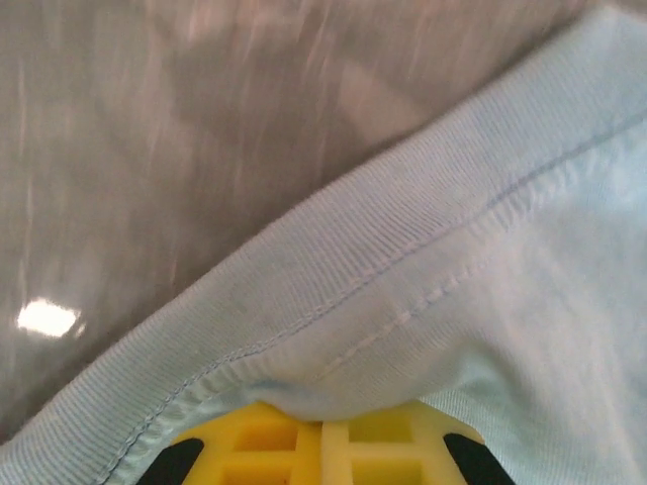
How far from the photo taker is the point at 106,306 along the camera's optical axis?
0.080 m

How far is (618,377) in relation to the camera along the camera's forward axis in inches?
3.52

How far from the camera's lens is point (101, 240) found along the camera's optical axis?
0.248 feet

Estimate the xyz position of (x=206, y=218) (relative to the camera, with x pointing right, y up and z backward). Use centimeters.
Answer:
(-2.2, 0.5, -7.7)

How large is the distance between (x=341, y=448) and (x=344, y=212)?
3.9cm

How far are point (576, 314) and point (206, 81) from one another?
0.286 feet

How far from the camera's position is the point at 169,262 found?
79 millimetres

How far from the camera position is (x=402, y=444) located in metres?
0.060

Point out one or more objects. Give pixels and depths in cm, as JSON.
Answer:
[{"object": "ribbed collar", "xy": [333, 282], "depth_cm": 7.1}]

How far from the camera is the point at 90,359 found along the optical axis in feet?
0.274

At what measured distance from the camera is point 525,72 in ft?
0.244

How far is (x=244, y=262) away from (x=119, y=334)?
0.033 metres

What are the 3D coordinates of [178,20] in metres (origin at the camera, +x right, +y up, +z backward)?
(-0.023, 0.037, -0.065)

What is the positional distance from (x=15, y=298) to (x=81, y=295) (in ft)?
0.040

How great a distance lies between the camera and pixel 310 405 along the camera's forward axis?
0.069 metres
